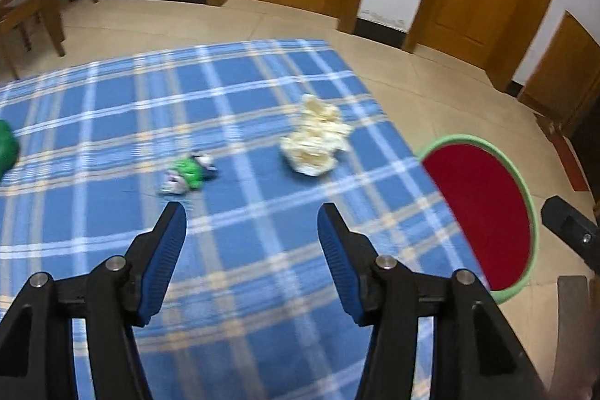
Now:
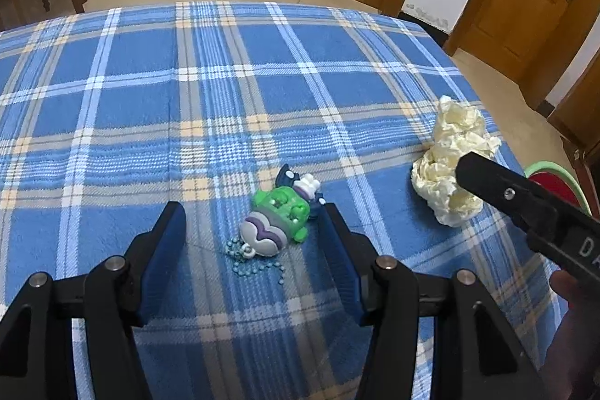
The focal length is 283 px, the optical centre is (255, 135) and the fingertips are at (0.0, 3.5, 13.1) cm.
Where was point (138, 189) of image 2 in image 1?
[117, 170]
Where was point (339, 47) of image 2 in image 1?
[244, 73]
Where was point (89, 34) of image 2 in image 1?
[79, 82]
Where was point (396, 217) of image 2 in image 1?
[267, 176]
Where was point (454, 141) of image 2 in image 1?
[314, 125]
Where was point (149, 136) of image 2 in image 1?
[122, 142]
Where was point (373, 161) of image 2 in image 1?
[255, 143]
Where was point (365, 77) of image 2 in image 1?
[258, 91]
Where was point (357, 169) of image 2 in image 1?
[242, 149]
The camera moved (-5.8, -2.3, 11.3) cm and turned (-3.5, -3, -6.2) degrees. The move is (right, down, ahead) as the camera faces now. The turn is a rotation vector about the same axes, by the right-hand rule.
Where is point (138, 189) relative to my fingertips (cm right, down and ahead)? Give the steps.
In image 1: (117, 170)
Lens distortion: noticeable, but triangulation still works here
With the camera's turn undone = (117, 170) rotated by (3.5, 3, 6.2) degrees = (133, 138)
Parallax in y = 138 - 189 = -51 px
Pixels from centre = 138 - 135 = 3 px
Depth = (focal length × move down - pixels from centre × move ahead) / parallax = (283 × (-2.3) - 3 × 11.3) / (-51) = (-650.9 - 33.9) / (-51) = -684.8 / (-51) = 13.4 cm
Right of the camera ≈ -6.0 cm
Down from the camera ≈ 2.8 cm
From the fingertips = (right, down, depth) - fingertips = (-6.0, 2.8, 13.4) - (0.0, 3.5, 13.1) = (-6.0, -0.7, 0.3) cm
Would the fingertips close on that exact spot? no
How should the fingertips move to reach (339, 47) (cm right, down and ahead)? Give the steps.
In image 1: (244, 73)
Lens distortion: too large to triangulate
Depth ≈ 22.6 cm
Right of the camera ≈ 7.2 cm
Down from the camera ≈ -7.5 cm
From the fingertips = (right, down, depth) - fingertips = (7.2, -7.5, 22.6) - (0.0, 3.5, 13.1) = (7.2, -11.0, 9.5) cm
Would the fingertips close on that exact spot? no
